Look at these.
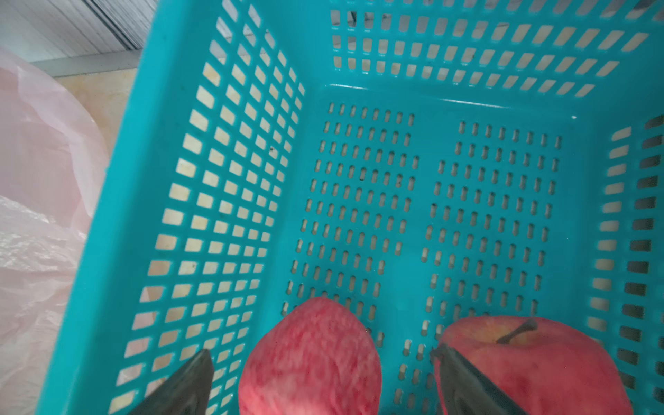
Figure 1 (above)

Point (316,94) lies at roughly 18.8 centimetres from the camera.
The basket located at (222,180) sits 12.3 centimetres from the camera.
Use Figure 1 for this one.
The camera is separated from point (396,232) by 16.6 centimetres.
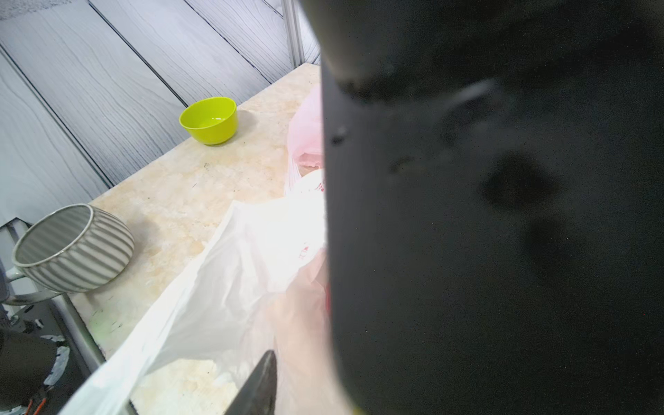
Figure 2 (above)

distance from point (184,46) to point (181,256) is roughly 40.3 centimetres
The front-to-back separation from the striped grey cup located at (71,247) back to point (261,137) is 21.6 centimetres.
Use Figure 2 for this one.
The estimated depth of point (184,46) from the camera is 46.3 centimetres.
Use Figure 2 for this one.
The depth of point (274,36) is 60.4 centimetres.
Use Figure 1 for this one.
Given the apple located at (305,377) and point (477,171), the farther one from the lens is point (477,171).
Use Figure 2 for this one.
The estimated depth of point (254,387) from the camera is 7.1 centimetres.
